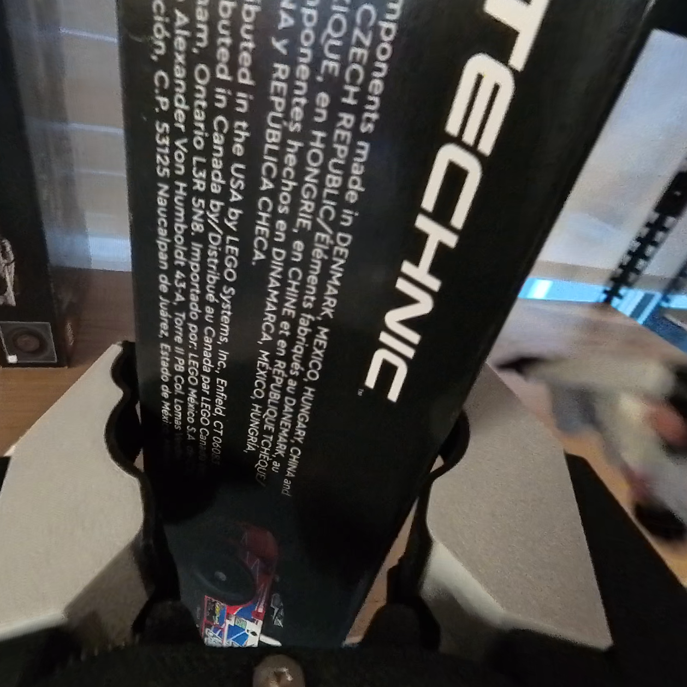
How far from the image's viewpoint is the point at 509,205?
6.8 cm

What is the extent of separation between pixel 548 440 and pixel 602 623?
0.038m

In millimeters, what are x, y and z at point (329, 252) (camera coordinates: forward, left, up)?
(75, 3, 15)

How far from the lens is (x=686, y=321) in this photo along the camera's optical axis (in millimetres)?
1123

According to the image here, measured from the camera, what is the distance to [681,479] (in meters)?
0.254

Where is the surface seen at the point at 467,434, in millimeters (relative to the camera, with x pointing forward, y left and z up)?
(94, -25, -20)

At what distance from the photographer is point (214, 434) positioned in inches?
3.87

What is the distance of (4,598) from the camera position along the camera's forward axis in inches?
2.14

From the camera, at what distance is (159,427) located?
101 mm

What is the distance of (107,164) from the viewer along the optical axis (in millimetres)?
626

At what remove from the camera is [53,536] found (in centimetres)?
6.4

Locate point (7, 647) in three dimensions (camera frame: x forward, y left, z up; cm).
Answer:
(4.9, 4.4, -4.0)

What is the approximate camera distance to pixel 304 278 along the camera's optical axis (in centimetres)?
7.8
